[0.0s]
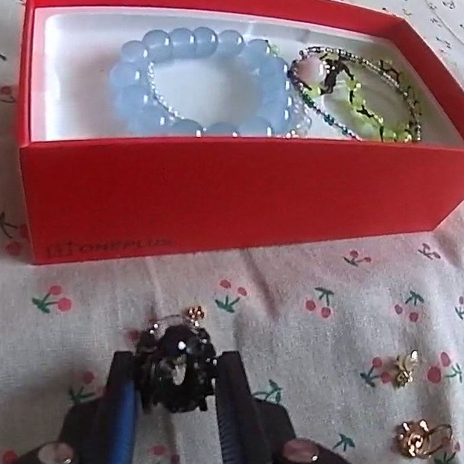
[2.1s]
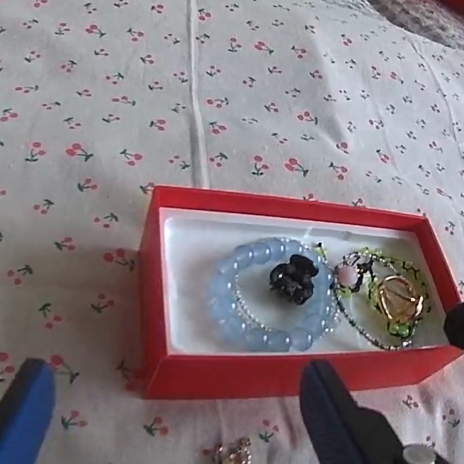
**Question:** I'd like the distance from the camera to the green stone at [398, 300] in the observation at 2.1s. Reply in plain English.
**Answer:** The range from the camera to the green stone at [398, 300] in the observation at 2.1s is 9.4 inches.

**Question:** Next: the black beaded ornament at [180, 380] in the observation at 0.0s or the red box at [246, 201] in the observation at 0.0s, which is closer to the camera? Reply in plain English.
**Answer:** The black beaded ornament at [180, 380] in the observation at 0.0s and the red box at [246, 201] in the observation at 0.0s differ in depth, and the closer of them is the black beaded ornament.

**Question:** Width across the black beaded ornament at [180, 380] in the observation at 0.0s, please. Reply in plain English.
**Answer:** The true width of the black beaded ornament at [180, 380] in the observation at 0.0s is 0.9 inches.

